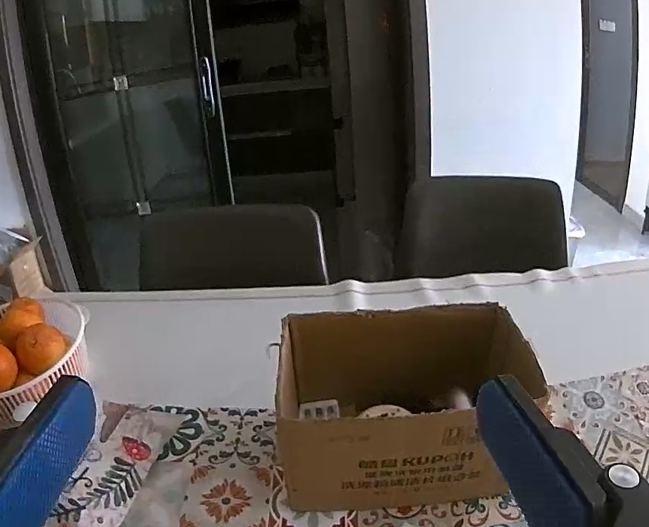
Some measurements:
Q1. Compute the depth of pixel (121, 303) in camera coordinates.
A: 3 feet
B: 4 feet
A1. A

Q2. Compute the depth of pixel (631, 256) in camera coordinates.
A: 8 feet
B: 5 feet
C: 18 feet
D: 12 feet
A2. A

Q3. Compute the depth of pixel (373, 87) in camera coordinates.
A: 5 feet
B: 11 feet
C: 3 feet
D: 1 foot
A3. A

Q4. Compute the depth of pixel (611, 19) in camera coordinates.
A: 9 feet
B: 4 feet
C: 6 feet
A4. A

